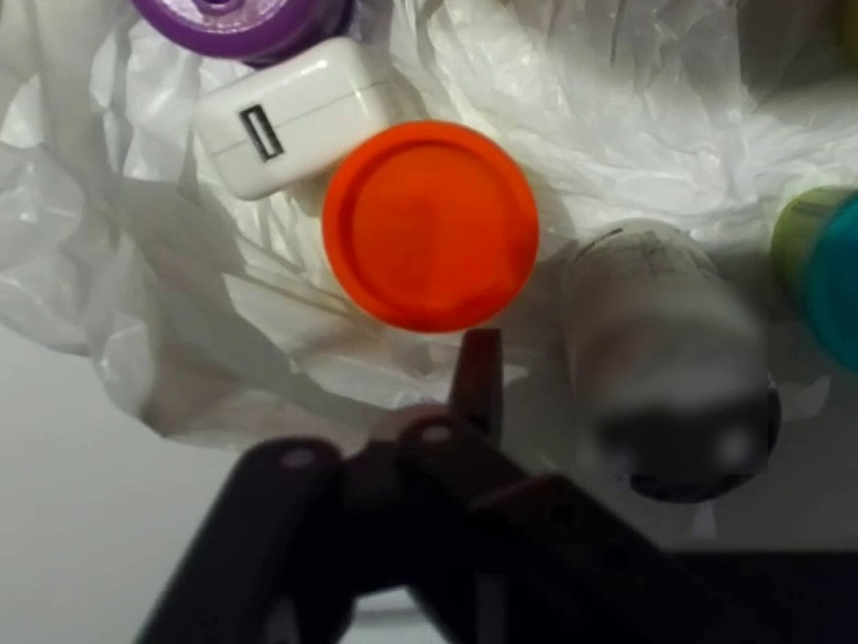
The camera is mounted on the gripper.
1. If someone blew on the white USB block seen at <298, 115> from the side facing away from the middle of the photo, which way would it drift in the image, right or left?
right
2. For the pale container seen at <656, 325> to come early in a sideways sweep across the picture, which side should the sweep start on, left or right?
right
